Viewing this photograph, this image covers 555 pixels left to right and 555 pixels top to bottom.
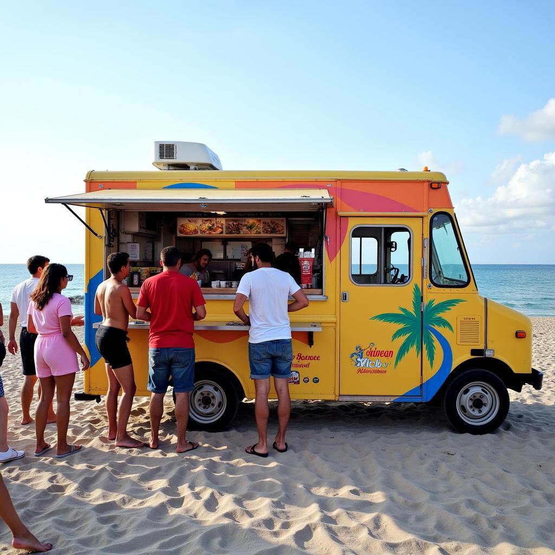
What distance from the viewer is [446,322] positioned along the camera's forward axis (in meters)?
4.99

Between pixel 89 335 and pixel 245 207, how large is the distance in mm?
2179

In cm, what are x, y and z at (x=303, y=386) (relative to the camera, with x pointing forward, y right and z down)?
(505, 27, 114)

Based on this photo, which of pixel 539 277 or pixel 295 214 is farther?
pixel 539 277

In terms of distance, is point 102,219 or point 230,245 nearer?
point 102,219

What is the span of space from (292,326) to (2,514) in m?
2.92

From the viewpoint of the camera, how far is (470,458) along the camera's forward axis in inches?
174

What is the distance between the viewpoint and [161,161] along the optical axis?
5.60 meters

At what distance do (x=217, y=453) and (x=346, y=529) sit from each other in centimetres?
170

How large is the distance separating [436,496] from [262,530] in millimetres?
1409

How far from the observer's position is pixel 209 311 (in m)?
5.09

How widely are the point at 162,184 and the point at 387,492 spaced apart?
12.2 feet

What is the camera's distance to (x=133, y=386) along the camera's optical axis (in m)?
4.73

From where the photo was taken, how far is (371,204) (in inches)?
199

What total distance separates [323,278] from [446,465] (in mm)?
2095

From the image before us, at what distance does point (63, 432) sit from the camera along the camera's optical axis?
4.37m

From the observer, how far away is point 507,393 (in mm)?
4957

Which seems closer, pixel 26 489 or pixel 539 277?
pixel 26 489

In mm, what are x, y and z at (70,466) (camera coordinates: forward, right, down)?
(4164, -1793, 1634)

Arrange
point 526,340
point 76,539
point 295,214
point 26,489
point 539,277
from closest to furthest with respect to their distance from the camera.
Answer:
point 76,539, point 26,489, point 526,340, point 295,214, point 539,277

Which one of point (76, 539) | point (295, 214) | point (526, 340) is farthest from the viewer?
point (295, 214)

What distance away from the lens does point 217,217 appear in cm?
751

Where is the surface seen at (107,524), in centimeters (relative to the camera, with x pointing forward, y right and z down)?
(317, -112, 163)
